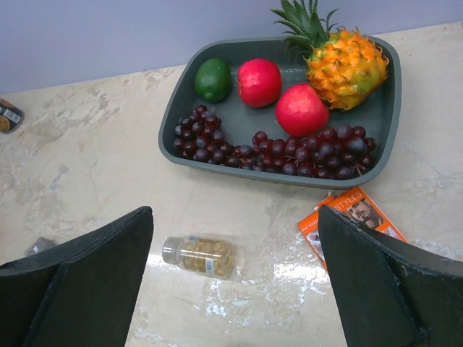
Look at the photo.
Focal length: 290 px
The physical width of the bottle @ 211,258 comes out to 1.8 inches.
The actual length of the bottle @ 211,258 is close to 4.0 inches.
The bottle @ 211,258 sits 14.6 inches from the camera.
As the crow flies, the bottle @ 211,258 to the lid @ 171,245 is 2.7 inches.
